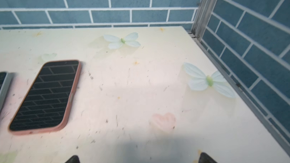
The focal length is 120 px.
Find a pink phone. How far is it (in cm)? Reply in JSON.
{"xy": [46, 96], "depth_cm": 20.2}
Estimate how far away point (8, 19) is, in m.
0.354
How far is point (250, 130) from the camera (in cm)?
18.5
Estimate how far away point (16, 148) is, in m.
0.159
